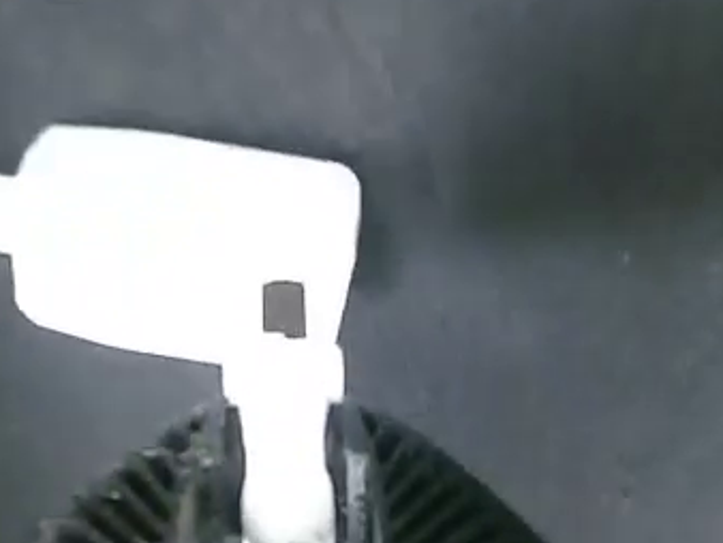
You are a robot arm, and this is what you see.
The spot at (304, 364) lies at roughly 123 mm from the camera.
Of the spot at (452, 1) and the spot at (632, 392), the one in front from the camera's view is the spot at (452, 1).
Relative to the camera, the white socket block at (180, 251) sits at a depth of 143 mm.
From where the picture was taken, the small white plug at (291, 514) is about 125 mm away.
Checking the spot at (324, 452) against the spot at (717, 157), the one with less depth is the spot at (324, 452).
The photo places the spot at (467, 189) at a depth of 152 mm.
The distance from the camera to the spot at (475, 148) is 148 mm.
